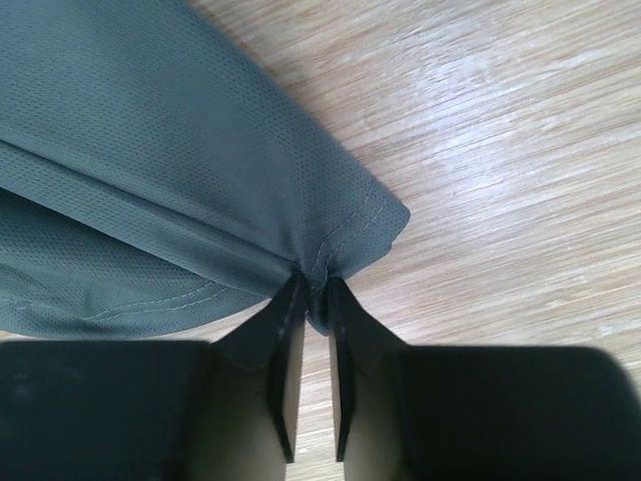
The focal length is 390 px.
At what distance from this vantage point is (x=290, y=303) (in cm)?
11.3

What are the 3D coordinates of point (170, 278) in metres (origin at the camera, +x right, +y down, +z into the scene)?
(-0.057, 0.014, 0.146)

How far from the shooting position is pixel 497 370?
0.033 meters

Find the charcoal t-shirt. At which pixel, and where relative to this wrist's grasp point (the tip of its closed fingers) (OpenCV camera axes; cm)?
[151,131], offset (-5.2, -5.3, -2.4)

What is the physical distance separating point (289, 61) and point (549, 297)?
0.129 meters

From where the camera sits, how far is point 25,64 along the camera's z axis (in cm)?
11.9

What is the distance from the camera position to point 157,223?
13.6cm

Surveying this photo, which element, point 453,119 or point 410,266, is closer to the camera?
point 453,119

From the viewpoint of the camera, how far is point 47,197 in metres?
0.134

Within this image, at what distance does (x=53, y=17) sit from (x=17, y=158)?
0.048 meters

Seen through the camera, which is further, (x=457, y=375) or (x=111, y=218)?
(x=111, y=218)

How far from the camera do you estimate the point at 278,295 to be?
12.2cm

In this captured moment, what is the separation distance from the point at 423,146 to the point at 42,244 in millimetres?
135

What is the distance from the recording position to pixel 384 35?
114 mm

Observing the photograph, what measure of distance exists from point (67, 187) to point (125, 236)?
2.5 centimetres

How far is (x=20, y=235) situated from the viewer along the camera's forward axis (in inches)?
5.28

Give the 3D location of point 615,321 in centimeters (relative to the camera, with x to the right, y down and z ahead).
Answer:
(11.8, 3.2, 15.6)

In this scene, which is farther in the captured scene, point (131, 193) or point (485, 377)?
point (131, 193)
